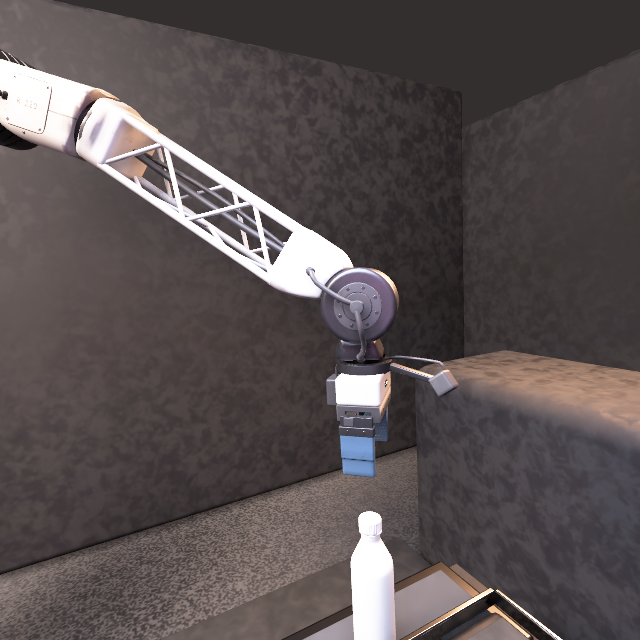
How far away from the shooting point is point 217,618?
1191mm

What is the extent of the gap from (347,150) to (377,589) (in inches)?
72.41

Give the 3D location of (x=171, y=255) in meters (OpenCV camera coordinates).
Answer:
(-0.595, -0.258, 1.619)

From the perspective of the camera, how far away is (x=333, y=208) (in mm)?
1942

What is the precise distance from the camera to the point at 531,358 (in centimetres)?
133.0

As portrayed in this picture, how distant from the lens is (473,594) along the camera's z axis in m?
0.699

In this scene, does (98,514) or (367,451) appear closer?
(367,451)

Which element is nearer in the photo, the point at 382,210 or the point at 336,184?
the point at 336,184

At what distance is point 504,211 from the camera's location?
6.869 feet

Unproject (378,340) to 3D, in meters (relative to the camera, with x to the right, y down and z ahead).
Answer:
(0.075, 0.026, 0.517)

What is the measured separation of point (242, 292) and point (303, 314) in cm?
31.2

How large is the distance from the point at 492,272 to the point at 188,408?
1691mm

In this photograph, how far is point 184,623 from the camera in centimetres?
120.4

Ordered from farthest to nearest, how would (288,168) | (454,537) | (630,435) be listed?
(288,168)
(454,537)
(630,435)

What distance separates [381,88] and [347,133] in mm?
318

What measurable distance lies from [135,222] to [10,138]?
38.77 inches

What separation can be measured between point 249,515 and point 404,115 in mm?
2068

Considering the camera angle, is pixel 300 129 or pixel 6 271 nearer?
pixel 6 271

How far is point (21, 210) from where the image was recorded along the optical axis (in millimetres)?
1384

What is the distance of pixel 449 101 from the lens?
2.226 meters

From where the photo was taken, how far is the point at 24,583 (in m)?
1.403

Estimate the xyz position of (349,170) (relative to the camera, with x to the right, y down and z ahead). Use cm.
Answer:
(14.4, -72.7, 196.7)

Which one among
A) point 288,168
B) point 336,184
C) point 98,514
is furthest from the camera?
point 336,184
